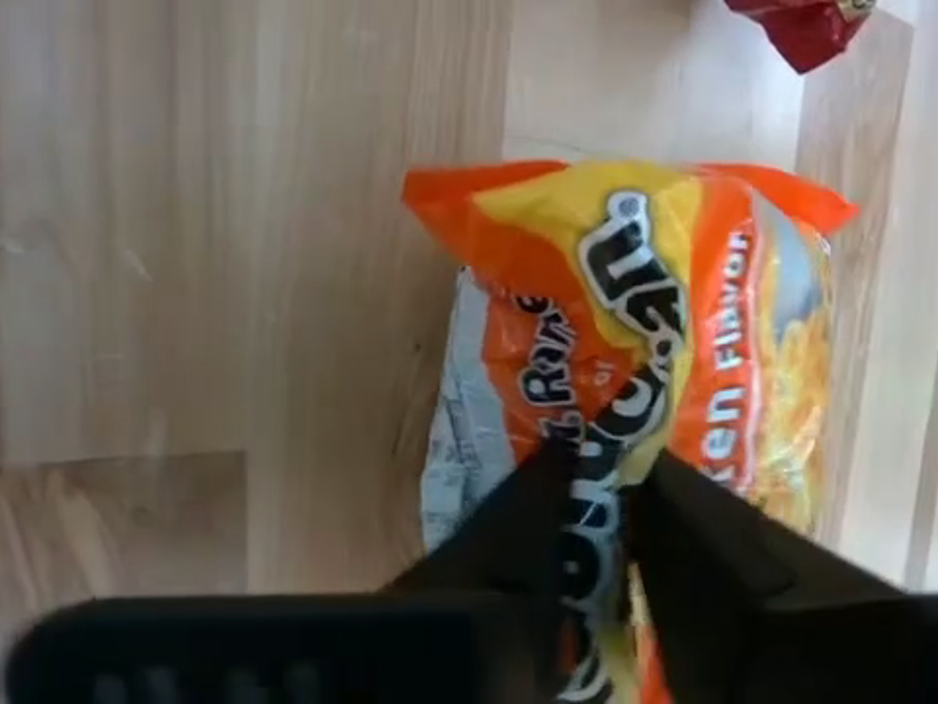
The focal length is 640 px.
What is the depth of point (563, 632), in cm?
8.0
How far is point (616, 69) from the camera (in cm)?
13.1
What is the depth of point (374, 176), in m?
0.109
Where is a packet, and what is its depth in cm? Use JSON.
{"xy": [639, 343], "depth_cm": 8.4}
